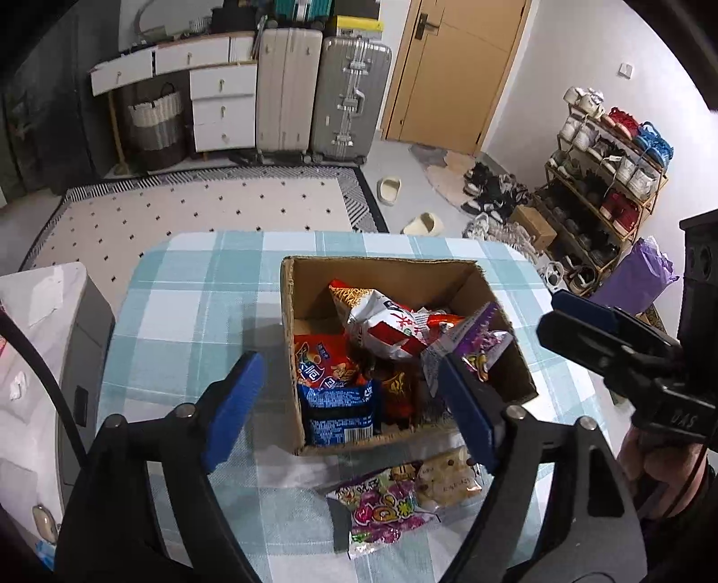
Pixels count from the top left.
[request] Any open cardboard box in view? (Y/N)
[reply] Y
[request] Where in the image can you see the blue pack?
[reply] x=339, y=415
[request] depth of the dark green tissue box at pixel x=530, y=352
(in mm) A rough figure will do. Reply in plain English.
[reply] I don't see a dark green tissue box.
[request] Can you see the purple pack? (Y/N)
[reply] Y
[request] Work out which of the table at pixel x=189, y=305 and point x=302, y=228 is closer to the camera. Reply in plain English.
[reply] Of the table at pixel x=189, y=305 and point x=302, y=228, nearest the camera position is the table at pixel x=189, y=305.
